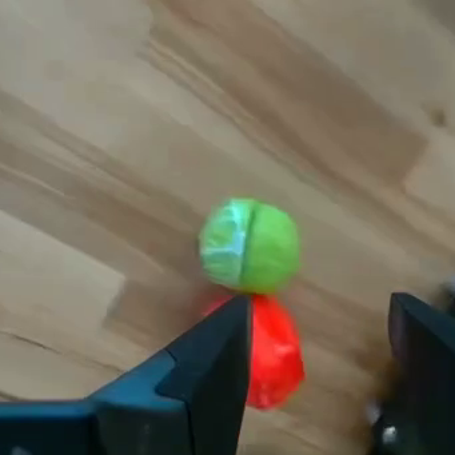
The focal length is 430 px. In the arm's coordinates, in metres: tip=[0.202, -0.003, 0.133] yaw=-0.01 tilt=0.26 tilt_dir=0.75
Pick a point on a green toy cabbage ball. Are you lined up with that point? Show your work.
Green toy cabbage ball: at (248, 235)
Spot straight below the gripper: (266, 235)
Offset right in the picture ~ -0.008 m
Offset up in the picture ~ 0.000 m
Picture right, in the arm's axes = (cos(yaw), sin(yaw)) = (cos(-0.01), sin(-0.01)) = (1.000, -0.010)
Picture up, in the arm's axes = (-sin(yaw), cos(yaw)) = (0.010, 1.000)
Move = offset right * picture right + offset up * picture up = -0.008 * (1.000, -0.010) + 0.000 * (0.010, 1.000) = (-0.008, 0.000) m
New position = tip + move = (0.202, -0.003) + (-0.008, 0.000) = (0.194, -0.003) m
Distance to move = sqrt((-0.008)**2 + 0.000**2) = 0.008 m
Lined up (within 0.02 m)? 0.008 < 0.02, so yes
